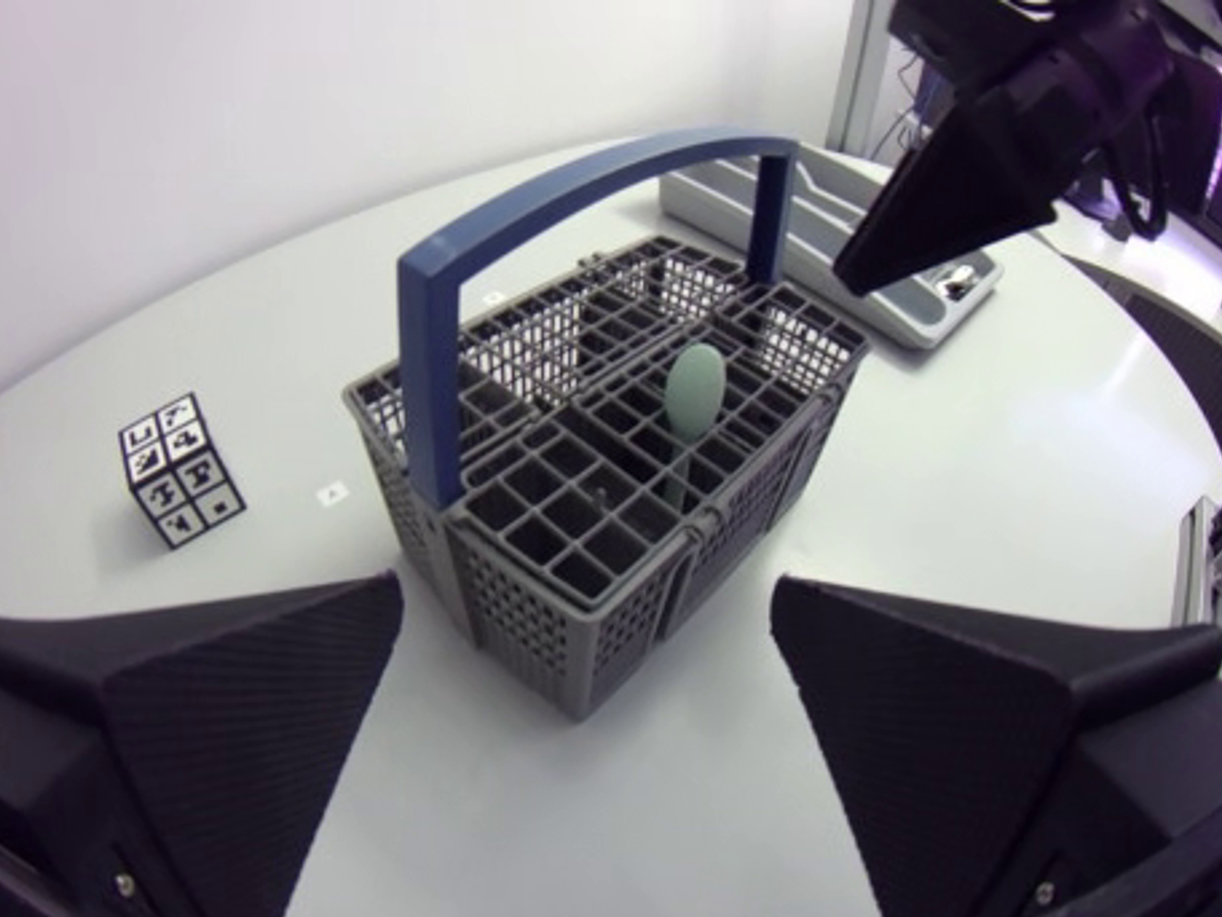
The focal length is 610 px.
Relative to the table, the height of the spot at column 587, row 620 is 11.2 cm.
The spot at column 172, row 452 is 6.0 cm above the table.
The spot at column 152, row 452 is 6.1 cm above the table.
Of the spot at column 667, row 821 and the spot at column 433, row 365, the spot at column 433, row 365 is higher.
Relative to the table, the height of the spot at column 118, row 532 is 0.0 cm.
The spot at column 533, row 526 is 11.2 cm above the table.
